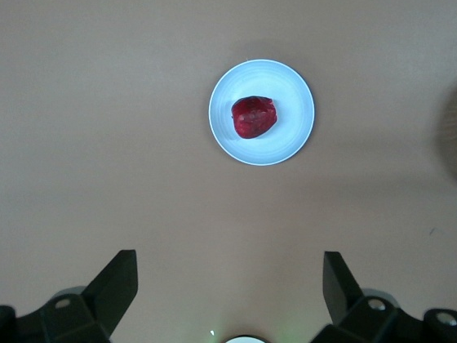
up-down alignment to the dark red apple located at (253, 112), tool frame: up 9.4 cm
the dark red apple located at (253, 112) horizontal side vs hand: right
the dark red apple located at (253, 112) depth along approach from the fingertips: 39.2 cm
